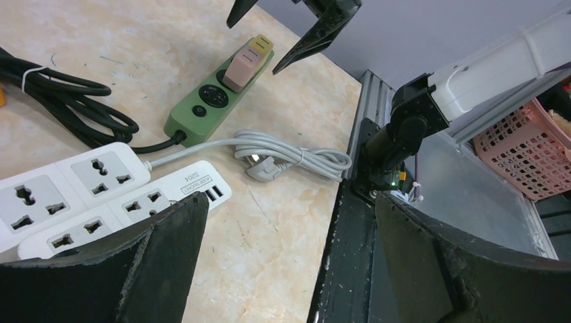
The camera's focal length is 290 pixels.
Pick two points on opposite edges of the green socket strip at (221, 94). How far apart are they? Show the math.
Physical span ≈ 4.9 cm
Endpoints: (204, 80), (234, 105)
Apparent span = √((234 − 204)² + (105 − 80)²) = 39 px
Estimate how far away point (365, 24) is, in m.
0.661
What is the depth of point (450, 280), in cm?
7.8
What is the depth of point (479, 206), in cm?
61.9
